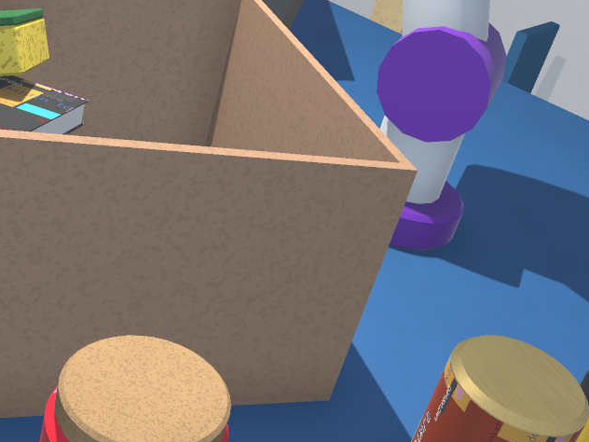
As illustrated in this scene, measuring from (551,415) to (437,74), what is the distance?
34.5cm

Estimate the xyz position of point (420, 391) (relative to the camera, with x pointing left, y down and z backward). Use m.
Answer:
(-0.086, 0.116, -0.598)

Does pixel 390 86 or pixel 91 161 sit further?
pixel 390 86

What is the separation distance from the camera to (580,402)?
441 millimetres

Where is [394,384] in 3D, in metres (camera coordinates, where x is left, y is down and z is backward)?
(-0.068, 0.111, -0.596)

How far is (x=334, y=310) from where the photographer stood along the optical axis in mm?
520

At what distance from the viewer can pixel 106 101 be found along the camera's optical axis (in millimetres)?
715

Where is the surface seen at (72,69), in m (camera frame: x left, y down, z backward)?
(0.175, -0.119, -0.690)

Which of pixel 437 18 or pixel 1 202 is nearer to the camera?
pixel 1 202

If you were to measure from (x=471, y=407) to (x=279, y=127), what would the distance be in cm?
27.6

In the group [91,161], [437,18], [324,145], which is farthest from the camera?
[437,18]

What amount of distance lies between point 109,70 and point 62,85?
1.51 inches

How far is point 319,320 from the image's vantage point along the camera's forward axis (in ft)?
1.706

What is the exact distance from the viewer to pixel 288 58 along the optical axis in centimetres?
62.3

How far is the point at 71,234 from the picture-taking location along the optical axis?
1.401ft

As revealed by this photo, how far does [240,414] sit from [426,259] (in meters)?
0.287

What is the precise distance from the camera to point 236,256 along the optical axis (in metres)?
0.471

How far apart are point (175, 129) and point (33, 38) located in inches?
7.34

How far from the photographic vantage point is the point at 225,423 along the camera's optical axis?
1.245 feet

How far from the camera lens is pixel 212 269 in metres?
0.470

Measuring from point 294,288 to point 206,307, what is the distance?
2.05 inches

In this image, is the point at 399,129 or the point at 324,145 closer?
the point at 324,145

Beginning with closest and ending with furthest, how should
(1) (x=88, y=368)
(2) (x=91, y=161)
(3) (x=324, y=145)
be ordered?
(1) (x=88, y=368) < (2) (x=91, y=161) < (3) (x=324, y=145)
